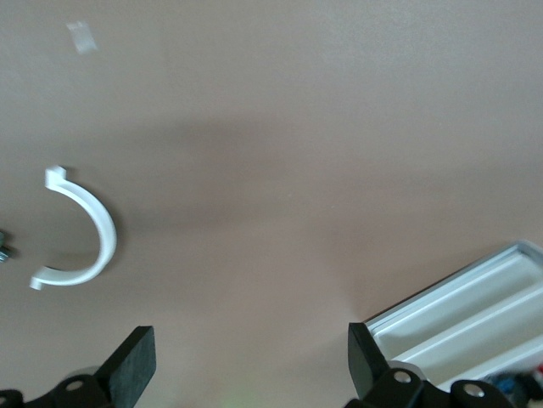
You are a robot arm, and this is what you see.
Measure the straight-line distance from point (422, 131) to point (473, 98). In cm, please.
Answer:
I get 7.2 centimetres.
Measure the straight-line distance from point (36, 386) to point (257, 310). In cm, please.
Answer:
I get 43.4 centimetres.
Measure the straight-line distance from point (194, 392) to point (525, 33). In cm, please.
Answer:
I get 73.5 centimetres.
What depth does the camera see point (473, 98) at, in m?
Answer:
0.414 metres or so.
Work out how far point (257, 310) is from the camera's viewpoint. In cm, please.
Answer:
Roughly 53.3 centimetres from the viewpoint.
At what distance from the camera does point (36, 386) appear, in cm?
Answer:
It's roughly 58.8 centimetres from the lens.
